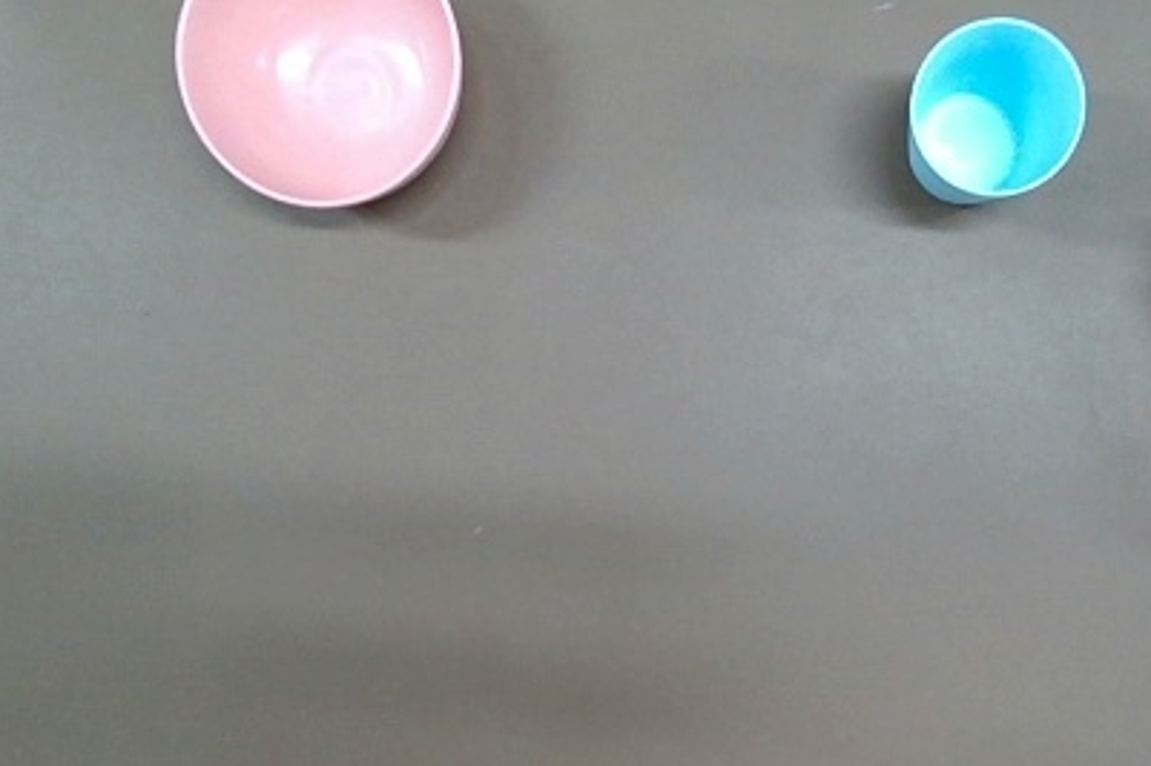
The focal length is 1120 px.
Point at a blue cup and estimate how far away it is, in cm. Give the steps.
Location: (997, 93)
Edge pixels: (997, 18), (997, 199)
Span in the image = 199 - 18 = 181 px
Real span ≈ 9.0 cm
Distance from the camera = focal length * real span / span in the image = 1120 * 9.0 / 181 = 55.7 cm
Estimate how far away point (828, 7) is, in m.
0.558
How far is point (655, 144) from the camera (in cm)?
56.8
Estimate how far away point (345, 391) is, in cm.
58.8
